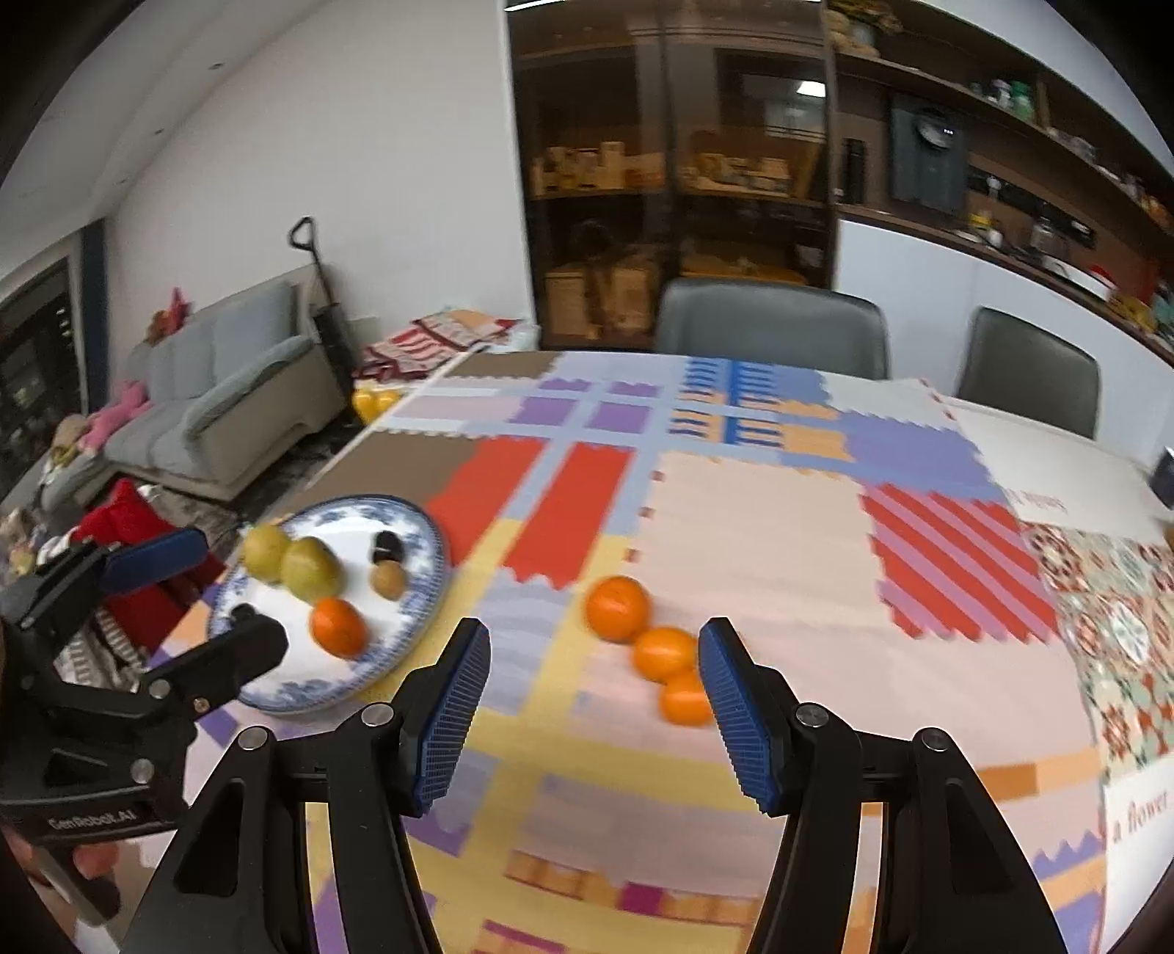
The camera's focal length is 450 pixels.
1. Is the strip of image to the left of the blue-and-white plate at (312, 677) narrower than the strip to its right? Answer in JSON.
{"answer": "yes"}
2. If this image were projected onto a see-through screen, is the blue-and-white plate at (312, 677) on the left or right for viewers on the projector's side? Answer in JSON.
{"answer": "left"}
